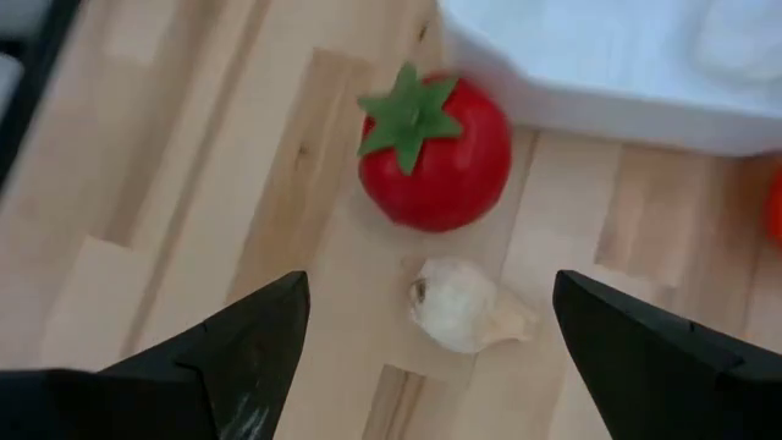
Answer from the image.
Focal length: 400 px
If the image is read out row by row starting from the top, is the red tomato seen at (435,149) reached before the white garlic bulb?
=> Yes.
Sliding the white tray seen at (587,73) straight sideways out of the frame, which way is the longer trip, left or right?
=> Left.
